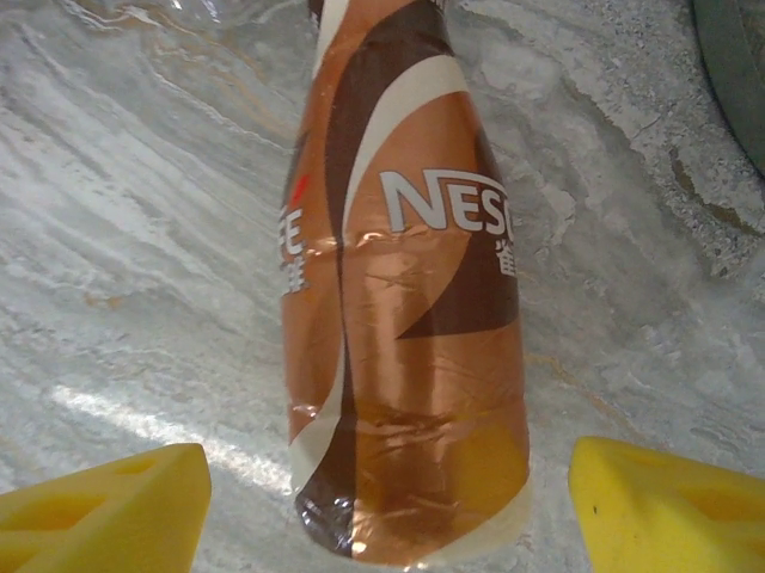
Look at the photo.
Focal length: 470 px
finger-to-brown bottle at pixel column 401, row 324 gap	2.9 cm
